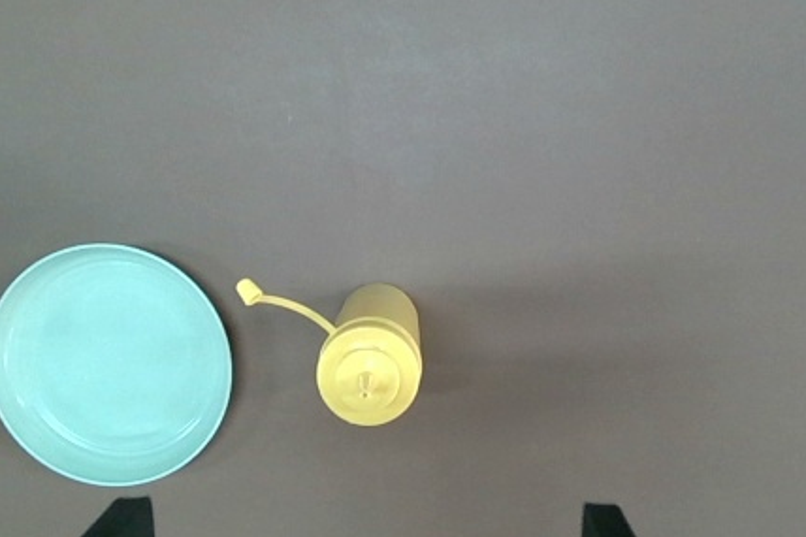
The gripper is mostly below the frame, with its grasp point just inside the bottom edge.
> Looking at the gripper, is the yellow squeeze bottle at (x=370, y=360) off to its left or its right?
Left
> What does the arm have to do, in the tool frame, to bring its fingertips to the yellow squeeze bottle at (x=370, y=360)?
0.7 inches left, 1.2 inches down, 10.1 inches forward
